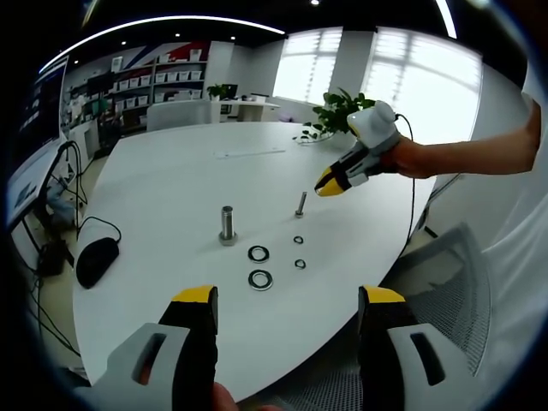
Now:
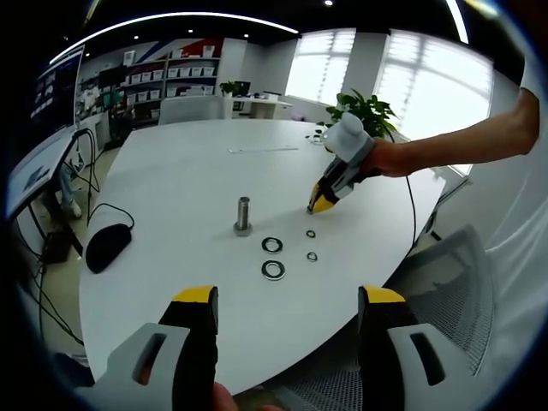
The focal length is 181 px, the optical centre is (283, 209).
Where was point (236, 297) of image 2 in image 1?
[224, 309]
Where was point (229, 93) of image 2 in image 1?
[217, 97]
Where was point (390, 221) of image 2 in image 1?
[380, 221]
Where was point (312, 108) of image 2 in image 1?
[299, 108]
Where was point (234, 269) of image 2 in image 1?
[220, 280]
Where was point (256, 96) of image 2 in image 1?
[243, 98]
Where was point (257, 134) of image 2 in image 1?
[243, 137]
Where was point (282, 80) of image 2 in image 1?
[270, 81]
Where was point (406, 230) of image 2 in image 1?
[398, 230]
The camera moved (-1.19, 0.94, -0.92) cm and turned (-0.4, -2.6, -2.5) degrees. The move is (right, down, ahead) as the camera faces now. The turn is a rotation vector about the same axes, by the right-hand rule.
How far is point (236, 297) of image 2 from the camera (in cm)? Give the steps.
Same point in image 1: (224, 309)
Lens distortion: too large to triangulate
Depth ≈ 21.7 cm
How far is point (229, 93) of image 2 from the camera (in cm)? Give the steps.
Same point in image 1: (217, 97)
Lens distortion: too large to triangulate
Depth ≈ 289.7 cm
